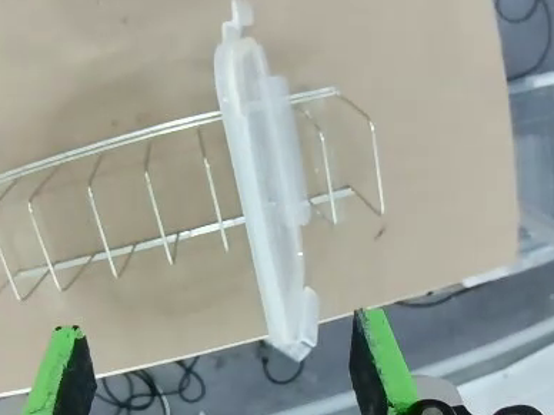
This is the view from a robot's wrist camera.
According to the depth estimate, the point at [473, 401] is 152.1 centimeters from the camera.
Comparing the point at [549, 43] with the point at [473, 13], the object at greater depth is the point at [549, 43].
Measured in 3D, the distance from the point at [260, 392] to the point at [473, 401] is 69.3 centimeters.
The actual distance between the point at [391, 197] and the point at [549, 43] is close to 122.7 centimeters.
